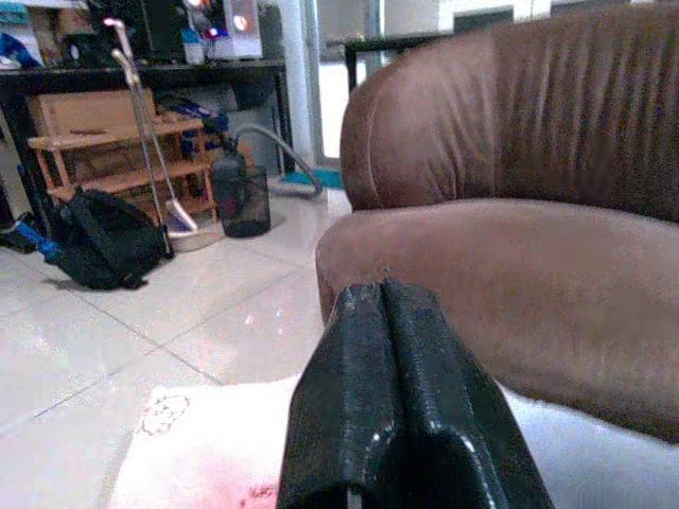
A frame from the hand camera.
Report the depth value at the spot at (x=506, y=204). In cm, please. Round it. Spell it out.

Seventy-eight centimetres

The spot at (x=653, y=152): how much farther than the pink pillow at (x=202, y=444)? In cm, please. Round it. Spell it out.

Nine centimetres

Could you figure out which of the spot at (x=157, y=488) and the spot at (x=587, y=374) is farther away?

The spot at (x=157, y=488)

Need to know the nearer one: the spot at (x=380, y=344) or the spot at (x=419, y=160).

The spot at (x=380, y=344)

